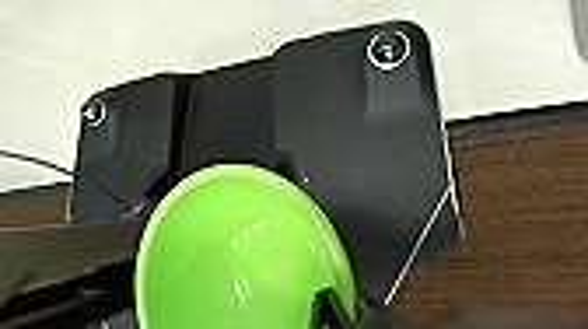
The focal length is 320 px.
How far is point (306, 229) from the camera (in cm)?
17.4
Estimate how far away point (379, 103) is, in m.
0.423
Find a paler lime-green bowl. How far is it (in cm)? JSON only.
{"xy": [243, 253], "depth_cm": 18.5}
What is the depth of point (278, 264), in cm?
17.9
